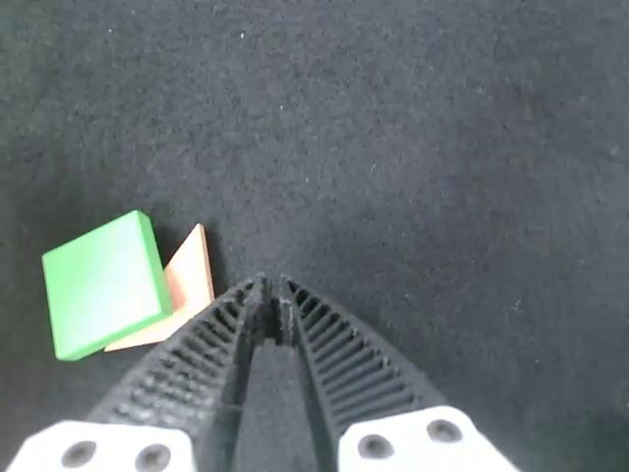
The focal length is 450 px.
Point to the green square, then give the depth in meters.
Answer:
(103, 283), 0.133 meters

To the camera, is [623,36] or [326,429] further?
[623,36]

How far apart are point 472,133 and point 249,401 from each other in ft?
0.380

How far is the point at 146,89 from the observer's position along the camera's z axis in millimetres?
158

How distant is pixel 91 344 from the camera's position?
129 millimetres

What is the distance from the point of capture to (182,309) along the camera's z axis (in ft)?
0.451

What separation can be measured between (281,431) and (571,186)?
124 mm

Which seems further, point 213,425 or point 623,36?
point 623,36

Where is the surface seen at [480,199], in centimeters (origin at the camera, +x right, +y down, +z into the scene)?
(5.8, -1.0, 15.0)

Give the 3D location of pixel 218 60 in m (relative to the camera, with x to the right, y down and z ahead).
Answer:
(-0.032, -0.060, 0.160)

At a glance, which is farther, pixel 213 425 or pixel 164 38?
pixel 164 38

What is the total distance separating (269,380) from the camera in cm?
14.2

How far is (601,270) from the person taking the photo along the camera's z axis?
0.146 meters

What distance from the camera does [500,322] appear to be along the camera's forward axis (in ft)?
0.471

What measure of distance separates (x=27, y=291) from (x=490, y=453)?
145 mm

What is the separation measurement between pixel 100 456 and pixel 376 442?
4.4cm

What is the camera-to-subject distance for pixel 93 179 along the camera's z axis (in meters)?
0.153

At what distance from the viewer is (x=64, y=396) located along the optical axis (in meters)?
0.142
